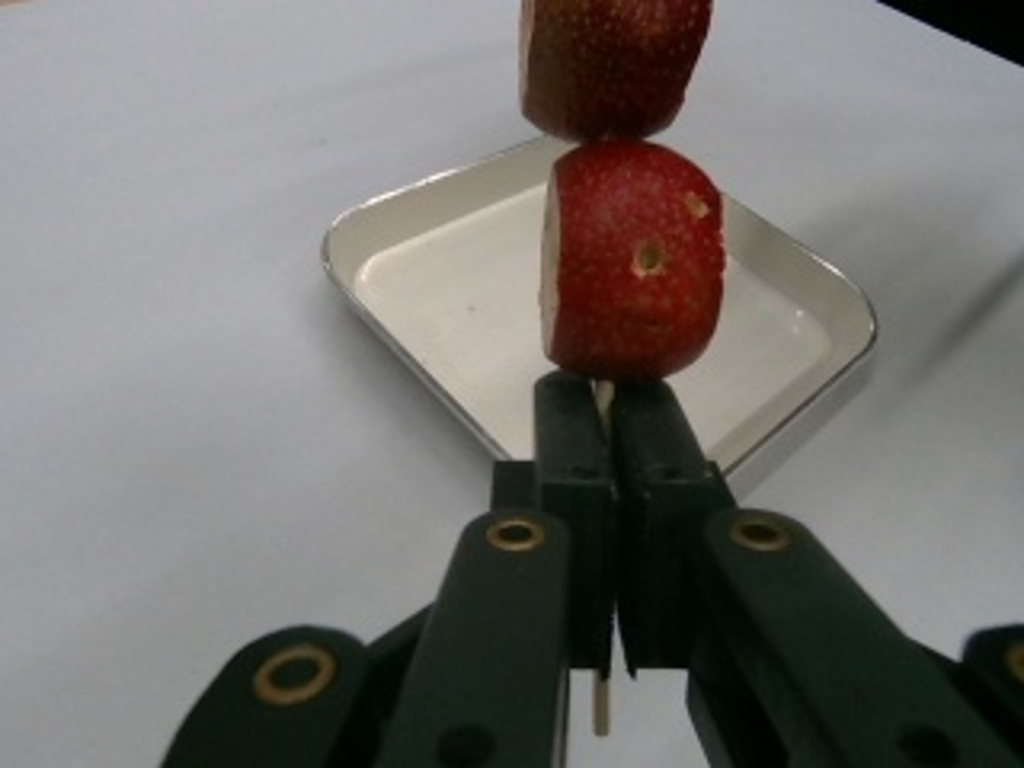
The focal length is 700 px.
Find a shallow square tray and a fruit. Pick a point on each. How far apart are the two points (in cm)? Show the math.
Shallow square tray: pixel (427, 251), depth ≈ 25.3 cm
Fruit: pixel (632, 289), depth ≈ 9.0 cm
Gap in the image plane ≈ 6.0 cm
Depth gap = 25.3 - 9.0 = 16.3 cm
Distance = √(gap in the image plane² + depth gap²) = √(6.0² + 16.3²) = 17.4 cm
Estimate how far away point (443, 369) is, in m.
0.218
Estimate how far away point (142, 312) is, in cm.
22.1
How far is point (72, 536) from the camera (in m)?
0.171
